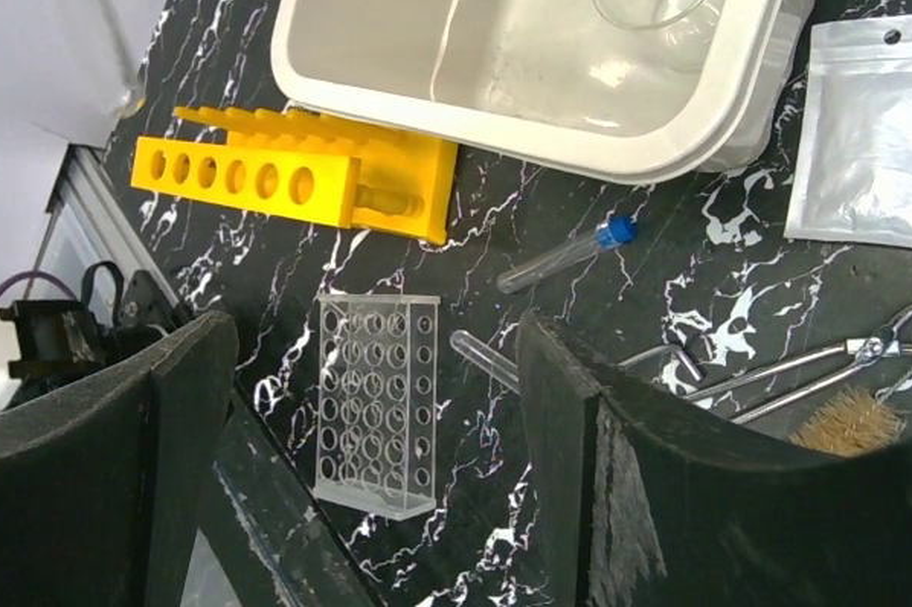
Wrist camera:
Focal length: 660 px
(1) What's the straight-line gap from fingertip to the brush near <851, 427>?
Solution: 23.5 cm
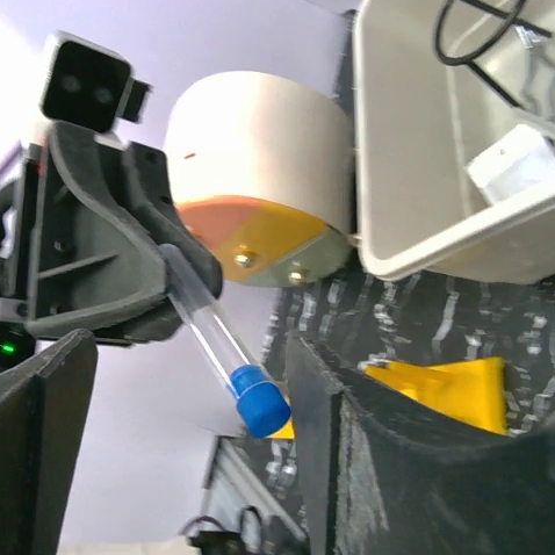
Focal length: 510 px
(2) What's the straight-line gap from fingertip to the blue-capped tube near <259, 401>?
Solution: 3.0 cm
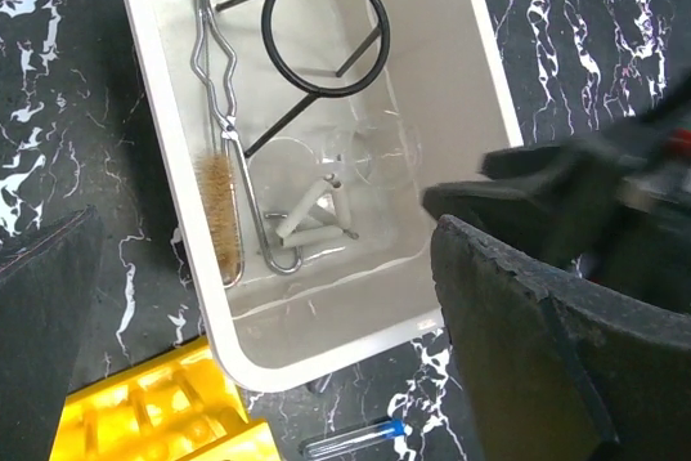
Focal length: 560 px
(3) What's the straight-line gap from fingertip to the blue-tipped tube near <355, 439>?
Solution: 36.3 cm
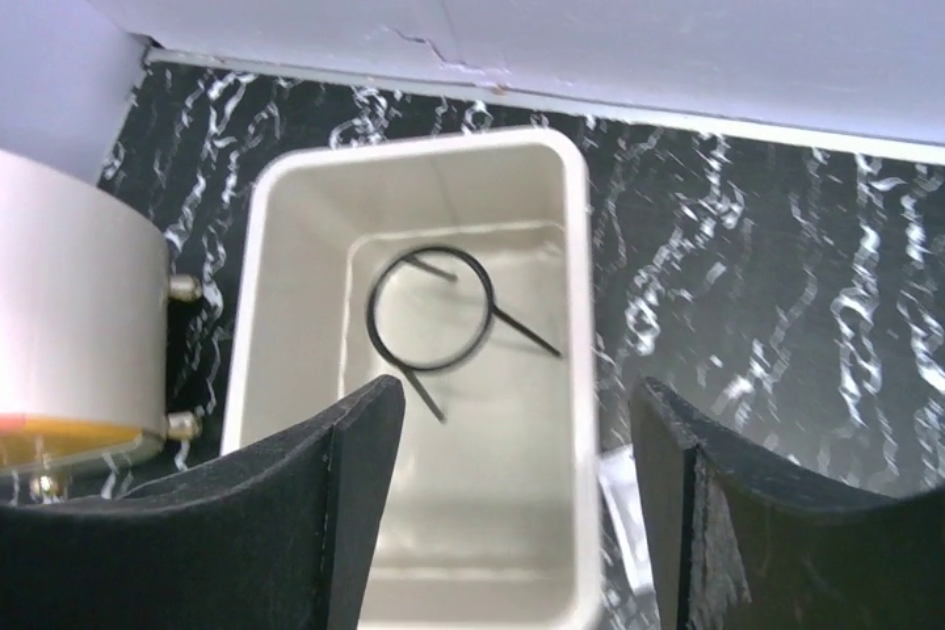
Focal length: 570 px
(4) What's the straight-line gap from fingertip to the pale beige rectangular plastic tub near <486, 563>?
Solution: 32.3 cm
